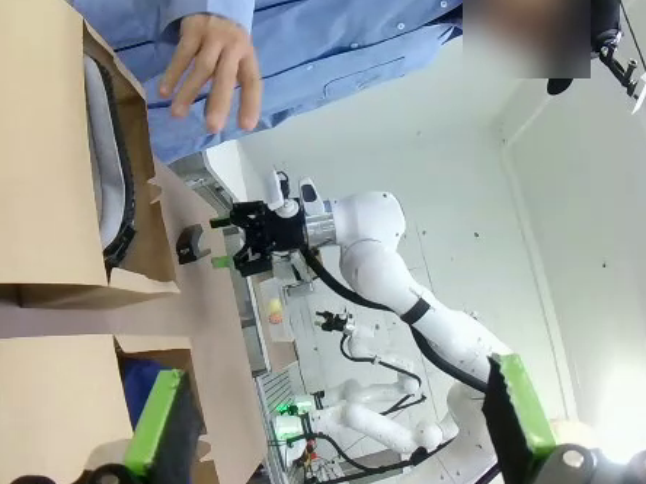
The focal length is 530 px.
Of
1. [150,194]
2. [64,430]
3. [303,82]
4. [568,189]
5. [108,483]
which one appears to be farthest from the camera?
[568,189]

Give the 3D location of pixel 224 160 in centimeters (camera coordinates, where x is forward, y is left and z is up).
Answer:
(164.9, 31.3, 25.8)

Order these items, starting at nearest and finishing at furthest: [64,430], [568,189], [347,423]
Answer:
[64,430]
[347,423]
[568,189]

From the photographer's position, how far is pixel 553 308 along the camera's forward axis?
130.91 inches

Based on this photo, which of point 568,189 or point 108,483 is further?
point 568,189

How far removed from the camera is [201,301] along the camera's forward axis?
92.9 cm

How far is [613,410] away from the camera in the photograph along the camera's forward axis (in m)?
2.662

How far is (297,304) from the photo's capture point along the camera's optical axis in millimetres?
3175

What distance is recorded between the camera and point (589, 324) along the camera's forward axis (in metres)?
2.845

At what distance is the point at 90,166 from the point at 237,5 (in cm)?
23.1

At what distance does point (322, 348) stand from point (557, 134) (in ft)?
6.430

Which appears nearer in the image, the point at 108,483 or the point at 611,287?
the point at 108,483

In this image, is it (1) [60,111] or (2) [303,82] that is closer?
(1) [60,111]

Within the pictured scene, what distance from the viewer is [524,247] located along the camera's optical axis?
346.3 cm

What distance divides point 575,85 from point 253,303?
1.965 metres

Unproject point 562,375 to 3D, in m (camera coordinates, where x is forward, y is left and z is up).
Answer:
(3.266, -1.620, -0.919)

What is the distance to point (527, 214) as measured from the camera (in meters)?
3.462

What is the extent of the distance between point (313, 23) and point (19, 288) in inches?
21.19

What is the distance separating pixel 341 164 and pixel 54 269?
345.5 centimetres

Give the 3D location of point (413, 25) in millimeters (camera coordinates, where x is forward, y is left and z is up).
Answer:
(765, -140, 336)

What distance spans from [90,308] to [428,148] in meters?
3.386

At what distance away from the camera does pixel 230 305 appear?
1.137 meters

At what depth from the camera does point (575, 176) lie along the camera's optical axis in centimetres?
270.6
